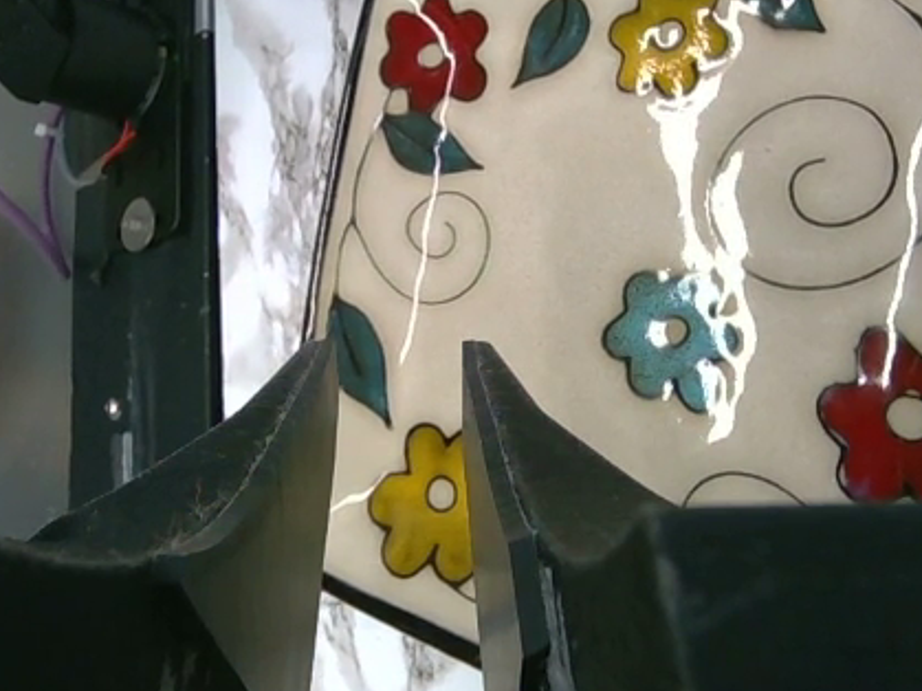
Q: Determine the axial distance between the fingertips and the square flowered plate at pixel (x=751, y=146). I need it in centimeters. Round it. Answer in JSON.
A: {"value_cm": 8}
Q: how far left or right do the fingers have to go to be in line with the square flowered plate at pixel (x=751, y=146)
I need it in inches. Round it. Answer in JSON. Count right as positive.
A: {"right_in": 3}
